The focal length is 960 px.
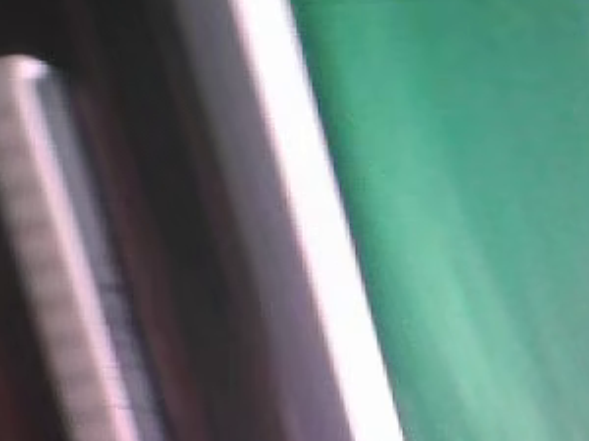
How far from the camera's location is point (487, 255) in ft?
1.717

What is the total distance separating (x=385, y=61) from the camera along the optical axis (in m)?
0.524

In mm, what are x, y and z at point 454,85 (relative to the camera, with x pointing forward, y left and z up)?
(523, -84, 71)

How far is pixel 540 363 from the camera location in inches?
20.68

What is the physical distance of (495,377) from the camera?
526 mm

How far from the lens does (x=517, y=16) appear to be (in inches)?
20.57

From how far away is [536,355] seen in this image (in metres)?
0.525

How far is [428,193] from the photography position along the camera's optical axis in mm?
524

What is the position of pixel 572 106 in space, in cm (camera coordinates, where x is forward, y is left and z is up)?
(52.2, -14.3, 5.9)

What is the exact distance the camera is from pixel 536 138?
52.2cm

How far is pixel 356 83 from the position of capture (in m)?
0.527
